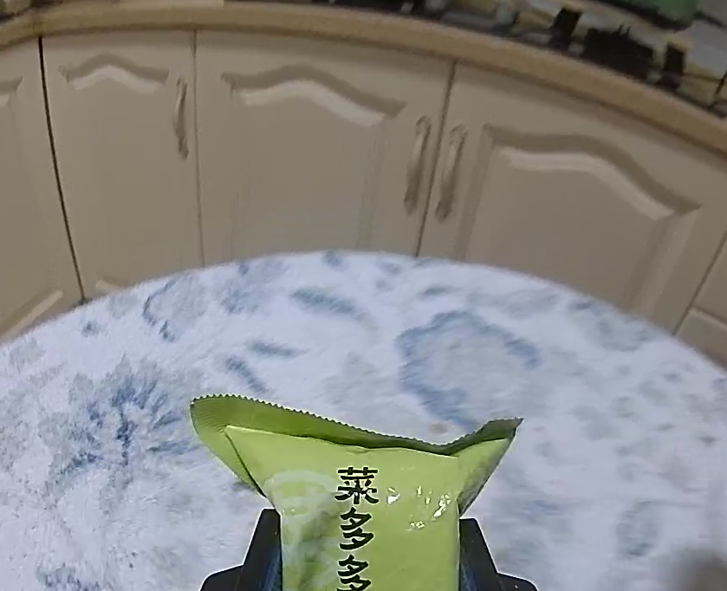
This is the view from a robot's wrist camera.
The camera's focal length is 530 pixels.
Find the distance between the spot at x=575, y=240 and the green snack packet seen at x=366, y=535. (Unit: centimeters) Format: JSON
Answer: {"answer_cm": 70}
Can you tell if the green snack packet seen at x=366, y=535 is more than 14cm away from the camera? Format: JSON
Answer: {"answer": false}
If you measured from the camera, how much farther would the spot at x=361, y=188 be than the spot at x=337, y=368 in centimeters? Format: JSON
Answer: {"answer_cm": 58}
I'd like to know the distance between the spot at x=90, y=115 and the spot at x=361, y=188. (Unit: centimeters) Format: JSON
Answer: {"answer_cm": 57}
Depth reading at the spot at x=20, y=245 in centimeters? Format: JSON
Answer: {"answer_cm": 107}
Are the camera and the spot at x=26, y=390 separated by more than 40cm? Format: JSON
Answer: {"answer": false}
